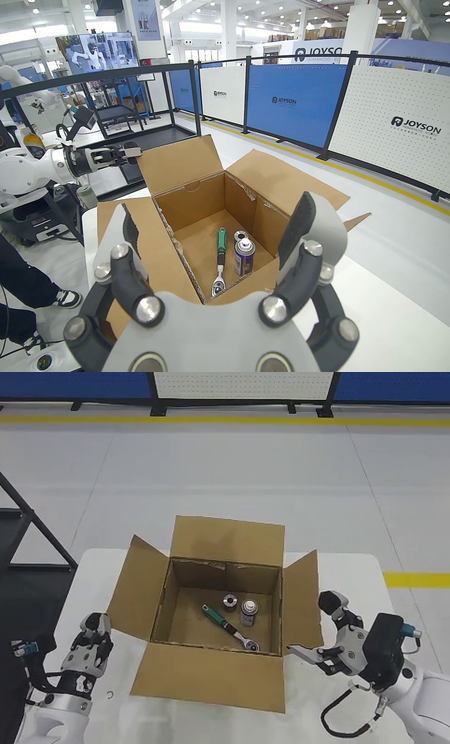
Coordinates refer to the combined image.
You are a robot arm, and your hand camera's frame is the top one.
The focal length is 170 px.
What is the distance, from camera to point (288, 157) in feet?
7.648

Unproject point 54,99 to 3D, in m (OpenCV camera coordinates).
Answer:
(-1.077, -0.588, 1.078)

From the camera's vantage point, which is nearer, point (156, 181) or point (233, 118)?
point (156, 181)

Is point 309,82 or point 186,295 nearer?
point 186,295

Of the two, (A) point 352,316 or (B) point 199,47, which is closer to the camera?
(A) point 352,316

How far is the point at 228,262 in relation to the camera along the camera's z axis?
44.3 centimetres

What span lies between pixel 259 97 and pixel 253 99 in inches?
5.28

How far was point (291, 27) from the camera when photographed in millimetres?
4139

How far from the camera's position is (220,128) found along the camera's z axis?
349.4 centimetres

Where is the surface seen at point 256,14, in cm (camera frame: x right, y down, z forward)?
(112.2, -469.3, 428.6)

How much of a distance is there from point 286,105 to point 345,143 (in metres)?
0.975

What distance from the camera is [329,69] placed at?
6.007 ft

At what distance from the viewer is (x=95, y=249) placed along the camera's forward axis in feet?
1.657

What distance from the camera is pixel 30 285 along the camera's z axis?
0.650 m

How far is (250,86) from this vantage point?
276.5 cm

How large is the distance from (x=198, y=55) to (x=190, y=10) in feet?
3.306

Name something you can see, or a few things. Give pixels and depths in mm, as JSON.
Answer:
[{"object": "ratchet", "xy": [221, 261], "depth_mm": 414}]

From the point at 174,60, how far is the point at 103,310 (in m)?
5.468
